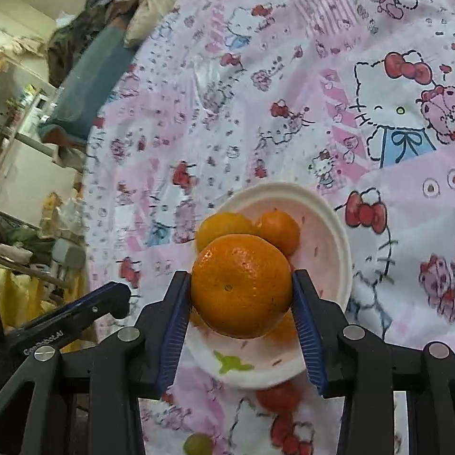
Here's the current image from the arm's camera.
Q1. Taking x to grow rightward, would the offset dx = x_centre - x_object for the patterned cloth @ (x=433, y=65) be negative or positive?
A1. negative

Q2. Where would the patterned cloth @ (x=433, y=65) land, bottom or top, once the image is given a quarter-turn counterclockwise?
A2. top

